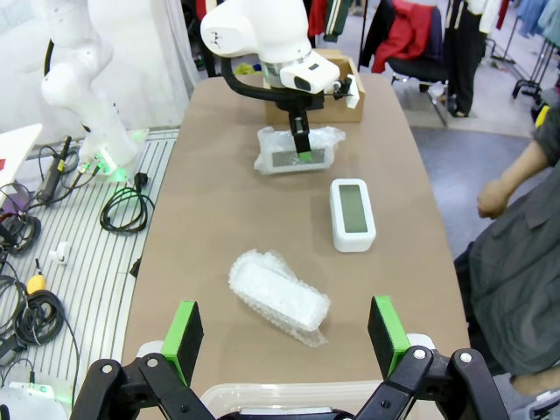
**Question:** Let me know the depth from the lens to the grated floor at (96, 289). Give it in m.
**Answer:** 0.685

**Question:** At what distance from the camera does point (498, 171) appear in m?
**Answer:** 1.856

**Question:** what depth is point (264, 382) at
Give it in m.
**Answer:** 0.443

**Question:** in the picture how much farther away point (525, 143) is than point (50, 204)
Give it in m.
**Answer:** 1.199

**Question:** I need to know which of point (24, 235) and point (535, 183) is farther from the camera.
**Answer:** point (535, 183)

